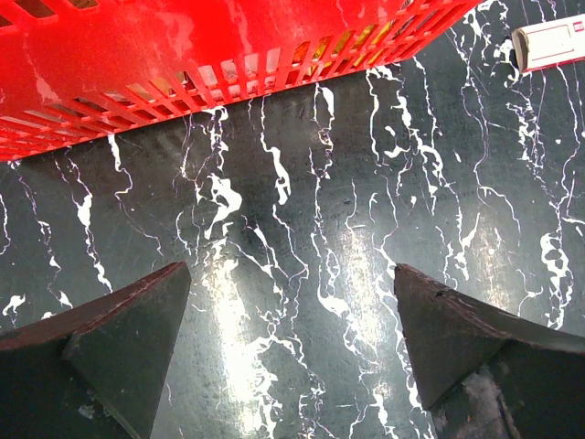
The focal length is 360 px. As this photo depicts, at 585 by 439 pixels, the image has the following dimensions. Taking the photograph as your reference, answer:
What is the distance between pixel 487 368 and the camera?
0.078 metres

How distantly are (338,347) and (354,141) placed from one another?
0.629 ft

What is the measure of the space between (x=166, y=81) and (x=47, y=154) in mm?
166

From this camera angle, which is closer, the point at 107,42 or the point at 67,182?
the point at 107,42

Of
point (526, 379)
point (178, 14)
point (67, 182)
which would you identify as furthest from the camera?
point (67, 182)

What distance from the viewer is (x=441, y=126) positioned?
1.100ft

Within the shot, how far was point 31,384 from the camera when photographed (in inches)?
2.35

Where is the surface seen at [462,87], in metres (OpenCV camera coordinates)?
(0.161, -0.129, 0.337)

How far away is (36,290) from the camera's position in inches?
12.34

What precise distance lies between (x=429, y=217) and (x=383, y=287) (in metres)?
0.079

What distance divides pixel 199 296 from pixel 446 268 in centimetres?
23.1

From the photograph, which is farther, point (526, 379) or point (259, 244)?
point (259, 244)

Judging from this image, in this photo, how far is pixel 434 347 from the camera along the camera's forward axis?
0.106 m

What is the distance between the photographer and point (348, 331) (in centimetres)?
32.9

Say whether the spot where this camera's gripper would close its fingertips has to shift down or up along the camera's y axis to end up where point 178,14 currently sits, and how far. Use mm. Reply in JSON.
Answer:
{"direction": "up", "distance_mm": 110}

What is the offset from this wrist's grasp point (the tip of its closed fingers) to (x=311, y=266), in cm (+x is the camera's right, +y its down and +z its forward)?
(1.8, 2.1, 17.8)

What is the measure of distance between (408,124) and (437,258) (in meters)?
0.128

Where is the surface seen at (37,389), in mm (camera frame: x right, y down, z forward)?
(-45, 29, 61)

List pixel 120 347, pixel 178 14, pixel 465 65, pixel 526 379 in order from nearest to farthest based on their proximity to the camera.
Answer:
pixel 526 379 → pixel 120 347 → pixel 178 14 → pixel 465 65

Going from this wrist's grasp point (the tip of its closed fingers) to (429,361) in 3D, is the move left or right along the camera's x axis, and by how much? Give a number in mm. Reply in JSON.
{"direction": "right", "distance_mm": 44}

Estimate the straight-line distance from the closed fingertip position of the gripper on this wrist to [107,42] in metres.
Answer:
0.131

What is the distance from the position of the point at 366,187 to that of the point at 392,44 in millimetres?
121

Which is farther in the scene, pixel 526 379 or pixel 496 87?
pixel 496 87

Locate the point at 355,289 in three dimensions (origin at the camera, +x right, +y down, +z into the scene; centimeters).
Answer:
(5.7, 6.2, 33.0)

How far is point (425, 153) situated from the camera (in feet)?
1.097

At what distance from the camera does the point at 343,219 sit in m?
0.330

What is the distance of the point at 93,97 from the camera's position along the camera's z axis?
0.701ft
